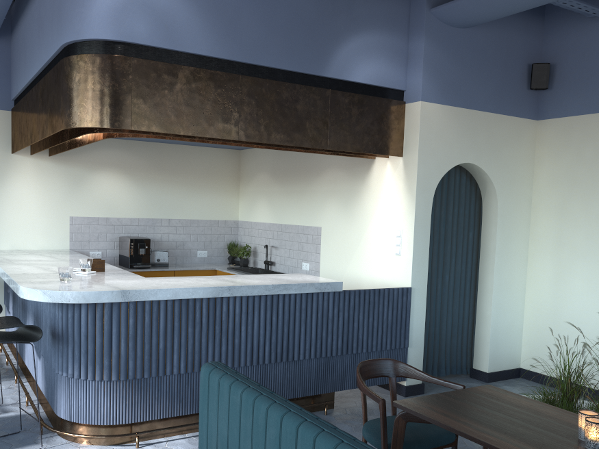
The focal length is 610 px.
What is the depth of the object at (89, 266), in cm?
508.3
